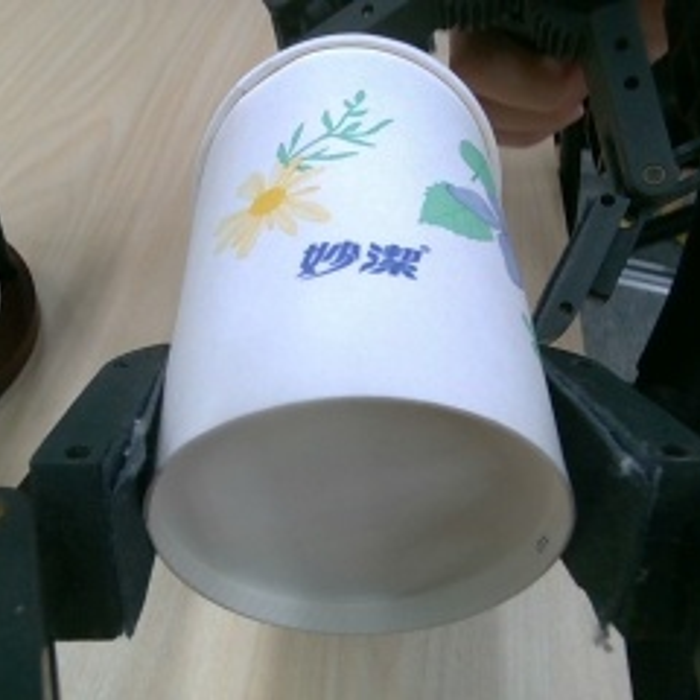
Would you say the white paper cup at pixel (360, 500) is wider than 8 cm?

no

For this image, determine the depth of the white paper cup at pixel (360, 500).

7.7 cm.

